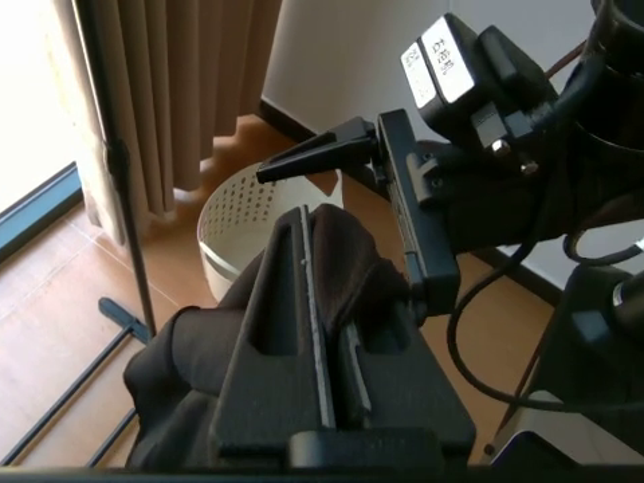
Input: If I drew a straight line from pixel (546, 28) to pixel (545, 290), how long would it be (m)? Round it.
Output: 0.9
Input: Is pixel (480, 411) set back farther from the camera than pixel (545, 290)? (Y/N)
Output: N
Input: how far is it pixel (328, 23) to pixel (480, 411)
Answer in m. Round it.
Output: 1.2
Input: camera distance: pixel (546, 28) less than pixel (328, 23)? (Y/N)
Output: Y
